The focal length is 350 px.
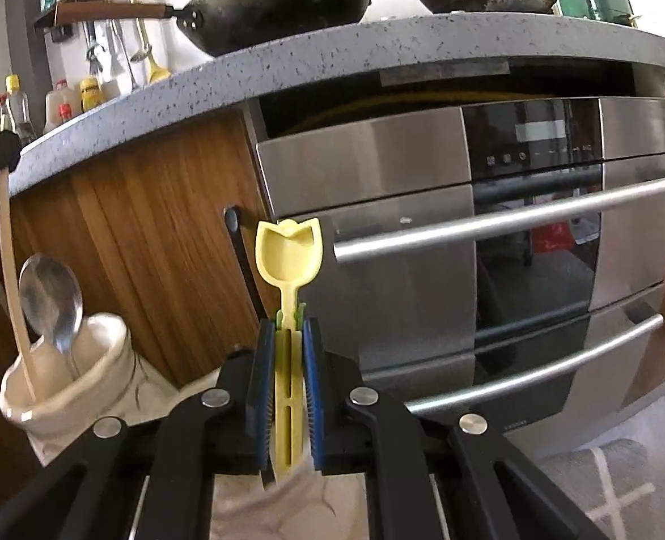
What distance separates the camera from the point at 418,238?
0.303 m

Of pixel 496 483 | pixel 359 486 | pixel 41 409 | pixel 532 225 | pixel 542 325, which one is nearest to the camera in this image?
pixel 496 483

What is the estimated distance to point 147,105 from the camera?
25.4cm

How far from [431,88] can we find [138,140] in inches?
13.76

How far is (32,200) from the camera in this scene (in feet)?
1.023

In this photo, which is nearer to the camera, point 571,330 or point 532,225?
point 532,225

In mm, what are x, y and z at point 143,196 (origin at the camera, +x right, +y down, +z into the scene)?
(-196, -76, 320)

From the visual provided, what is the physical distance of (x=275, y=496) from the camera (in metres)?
0.102

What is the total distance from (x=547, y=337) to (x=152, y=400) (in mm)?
473

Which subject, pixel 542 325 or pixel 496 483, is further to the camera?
pixel 542 325

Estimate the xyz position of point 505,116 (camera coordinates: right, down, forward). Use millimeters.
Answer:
(180, -148, 295)

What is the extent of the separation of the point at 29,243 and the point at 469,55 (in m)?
0.560

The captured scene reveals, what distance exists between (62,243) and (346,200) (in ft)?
1.155

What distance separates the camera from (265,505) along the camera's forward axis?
0.101m

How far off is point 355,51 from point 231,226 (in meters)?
0.196

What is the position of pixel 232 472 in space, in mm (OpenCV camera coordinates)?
(-21, 46, 66)

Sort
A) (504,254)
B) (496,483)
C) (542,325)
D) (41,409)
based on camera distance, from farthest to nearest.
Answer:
(542,325) → (504,254) → (41,409) → (496,483)

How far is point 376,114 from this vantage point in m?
0.306

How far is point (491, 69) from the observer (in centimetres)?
36.4

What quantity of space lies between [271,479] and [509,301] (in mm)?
369

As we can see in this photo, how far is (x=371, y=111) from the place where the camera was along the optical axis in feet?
1.029

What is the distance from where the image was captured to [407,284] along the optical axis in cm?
37.1

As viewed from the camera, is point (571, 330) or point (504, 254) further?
point (571, 330)
